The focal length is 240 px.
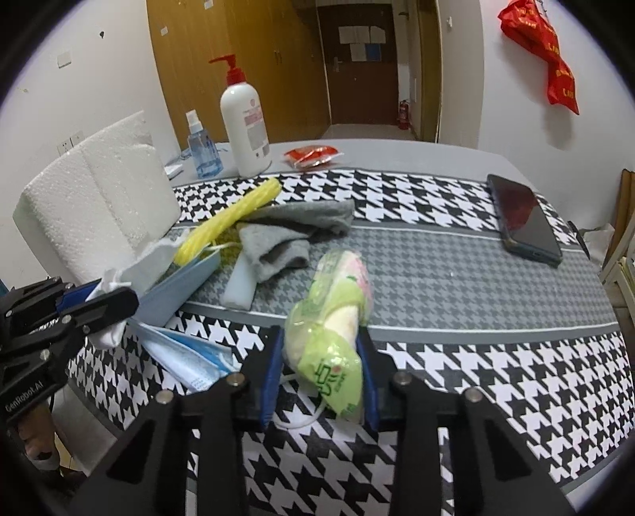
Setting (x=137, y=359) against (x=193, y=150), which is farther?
(x=193, y=150)

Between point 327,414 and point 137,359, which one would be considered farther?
point 137,359

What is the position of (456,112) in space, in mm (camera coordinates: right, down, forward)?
(872, -997, 1110)

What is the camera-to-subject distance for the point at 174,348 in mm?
125

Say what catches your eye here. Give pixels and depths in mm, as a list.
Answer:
- phone (524, 217): 192 mm
- red snack pack (313, 155): 313 mm
- blue spray bottle (201, 147): 343 mm
- blue face mask (186, 358): 123 mm
- pump bottle (245, 123): 281 mm
- green plastic packet (333, 317): 102 mm

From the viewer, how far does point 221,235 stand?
0.198 metres

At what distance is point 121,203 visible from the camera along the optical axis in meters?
0.186

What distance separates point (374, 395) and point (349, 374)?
1.4 centimetres

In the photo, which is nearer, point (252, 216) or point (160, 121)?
point (252, 216)

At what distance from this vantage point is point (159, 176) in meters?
0.238

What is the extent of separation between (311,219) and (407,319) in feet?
0.355

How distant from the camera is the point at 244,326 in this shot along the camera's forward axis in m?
0.162

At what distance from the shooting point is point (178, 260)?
0.575 feet

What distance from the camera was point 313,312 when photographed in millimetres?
106

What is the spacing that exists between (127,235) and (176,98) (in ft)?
5.106

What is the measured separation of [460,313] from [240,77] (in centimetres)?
37.4

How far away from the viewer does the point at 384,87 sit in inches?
105.35

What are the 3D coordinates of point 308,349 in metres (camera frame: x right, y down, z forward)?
(-0.004, 0.031, 0.093)
